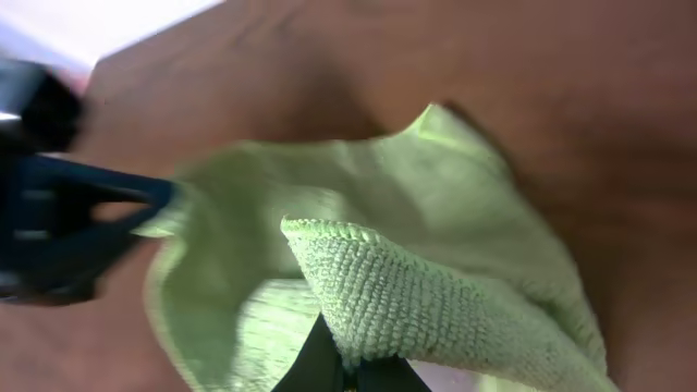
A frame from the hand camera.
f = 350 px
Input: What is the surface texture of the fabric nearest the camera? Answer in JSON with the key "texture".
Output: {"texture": "bumpy, ribbed weave"}
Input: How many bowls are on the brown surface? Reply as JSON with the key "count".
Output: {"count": 0}
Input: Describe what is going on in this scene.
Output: A light green cloth lies crumpled on a dark brown surface. Black gripper fingers at the bottom are at a raised fold of the cloth, and another dark, blurry device touches the cloth on the left.
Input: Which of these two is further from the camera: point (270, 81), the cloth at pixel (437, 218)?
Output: Point (270, 81)
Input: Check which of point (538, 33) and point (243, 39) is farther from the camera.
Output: Point (243, 39)
